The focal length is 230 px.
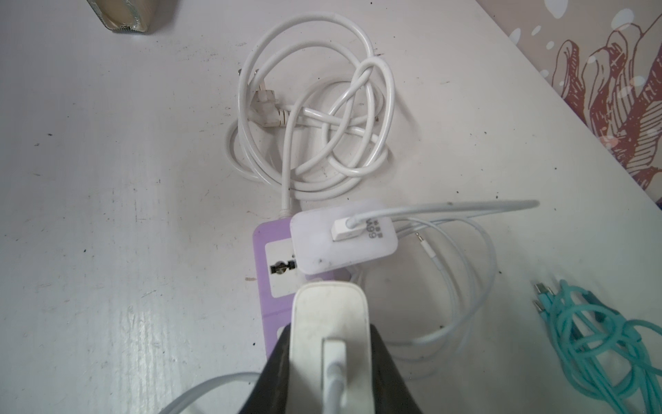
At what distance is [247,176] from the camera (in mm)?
204

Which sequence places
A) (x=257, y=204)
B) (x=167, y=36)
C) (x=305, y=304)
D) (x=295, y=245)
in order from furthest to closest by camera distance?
(x=167, y=36) > (x=257, y=204) > (x=295, y=245) > (x=305, y=304)

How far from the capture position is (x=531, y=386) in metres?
0.170

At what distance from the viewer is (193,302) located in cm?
16.6

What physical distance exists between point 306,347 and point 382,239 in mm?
57

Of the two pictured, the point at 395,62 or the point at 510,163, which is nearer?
the point at 510,163

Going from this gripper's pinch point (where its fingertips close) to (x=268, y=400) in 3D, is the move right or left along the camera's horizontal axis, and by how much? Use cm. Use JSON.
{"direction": "left", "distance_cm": 1.6}

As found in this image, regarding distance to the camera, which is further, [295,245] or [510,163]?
[510,163]

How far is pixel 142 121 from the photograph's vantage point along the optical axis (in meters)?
0.217

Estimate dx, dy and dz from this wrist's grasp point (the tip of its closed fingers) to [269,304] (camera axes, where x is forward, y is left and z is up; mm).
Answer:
(48, 37, -7)

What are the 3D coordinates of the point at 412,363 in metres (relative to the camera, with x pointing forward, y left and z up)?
(0.167, -0.060, -0.106)

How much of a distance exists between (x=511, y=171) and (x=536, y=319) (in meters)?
0.134

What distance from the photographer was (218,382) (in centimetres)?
15.0

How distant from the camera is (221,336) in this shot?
0.524 ft

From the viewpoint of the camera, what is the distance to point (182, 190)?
0.196m

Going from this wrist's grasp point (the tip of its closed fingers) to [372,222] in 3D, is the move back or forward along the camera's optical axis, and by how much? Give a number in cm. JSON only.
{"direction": "forward", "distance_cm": 2.0}

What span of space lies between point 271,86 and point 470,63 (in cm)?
26.0

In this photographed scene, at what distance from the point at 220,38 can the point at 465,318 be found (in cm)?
36.4

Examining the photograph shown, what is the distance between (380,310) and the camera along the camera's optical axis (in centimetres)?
17.8

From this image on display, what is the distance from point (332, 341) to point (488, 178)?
0.791 feet

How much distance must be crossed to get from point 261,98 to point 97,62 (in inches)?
7.44

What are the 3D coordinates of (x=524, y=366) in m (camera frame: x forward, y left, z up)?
(0.174, -0.148, -0.114)

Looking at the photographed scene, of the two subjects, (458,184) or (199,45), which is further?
(199,45)

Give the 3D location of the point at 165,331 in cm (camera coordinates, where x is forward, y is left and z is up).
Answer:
(15.7, 11.1, -8.0)

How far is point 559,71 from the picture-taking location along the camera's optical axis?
33.1 cm

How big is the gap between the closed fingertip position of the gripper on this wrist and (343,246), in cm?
3.6

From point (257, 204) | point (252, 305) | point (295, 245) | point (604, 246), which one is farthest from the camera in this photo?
point (604, 246)
